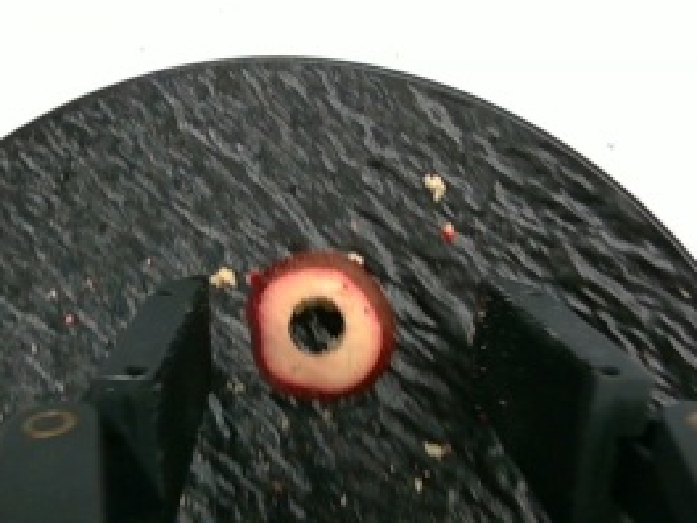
[request] Would a finger opening of 2 inches be too small for the fruit slice? Return a boolean.
[reply] false
[request] Relative to the photo, should the black slate plate at pixel (228,165) be pushed down or up so it arrives at the fruit slice?
[reply] down
